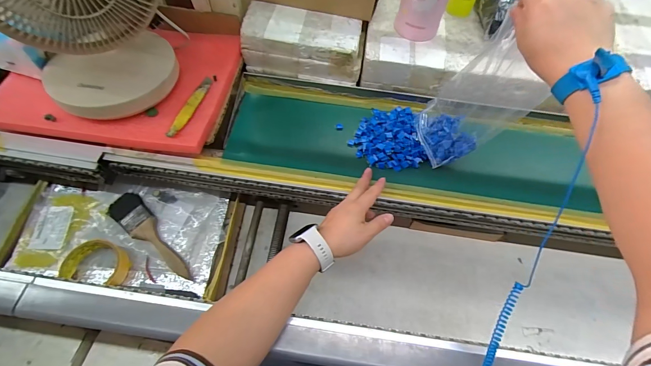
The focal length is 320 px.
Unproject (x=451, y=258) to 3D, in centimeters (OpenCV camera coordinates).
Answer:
(22.3, 13.3, 56.7)

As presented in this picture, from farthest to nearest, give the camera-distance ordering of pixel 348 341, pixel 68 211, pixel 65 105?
pixel 68 211, pixel 65 105, pixel 348 341

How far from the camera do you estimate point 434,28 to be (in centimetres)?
58.0

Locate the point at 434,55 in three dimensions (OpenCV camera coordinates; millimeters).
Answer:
(197, -229, 578)

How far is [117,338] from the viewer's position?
22.28 inches

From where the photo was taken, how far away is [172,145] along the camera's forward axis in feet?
1.607

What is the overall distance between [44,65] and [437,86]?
66.1 cm

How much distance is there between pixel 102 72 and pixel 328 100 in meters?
0.363

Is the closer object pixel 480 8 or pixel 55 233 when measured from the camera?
pixel 55 233

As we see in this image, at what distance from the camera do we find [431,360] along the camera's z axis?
38.8 cm

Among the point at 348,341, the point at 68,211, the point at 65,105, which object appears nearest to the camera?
the point at 348,341

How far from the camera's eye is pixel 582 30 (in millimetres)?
288

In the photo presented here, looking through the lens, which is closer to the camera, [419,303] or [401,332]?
[401,332]

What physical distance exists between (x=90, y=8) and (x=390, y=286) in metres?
0.587

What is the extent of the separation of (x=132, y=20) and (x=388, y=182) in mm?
429

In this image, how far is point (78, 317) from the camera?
1.320ft

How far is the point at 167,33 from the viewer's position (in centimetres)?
56.8

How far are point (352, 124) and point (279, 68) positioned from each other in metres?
0.185

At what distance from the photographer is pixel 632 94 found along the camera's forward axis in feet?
0.871

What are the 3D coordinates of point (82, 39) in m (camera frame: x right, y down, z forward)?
(-0.323, -0.191, 0.426)

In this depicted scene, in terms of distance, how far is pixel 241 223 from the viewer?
1.890ft

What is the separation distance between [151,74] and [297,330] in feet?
1.489

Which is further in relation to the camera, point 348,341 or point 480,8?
point 480,8
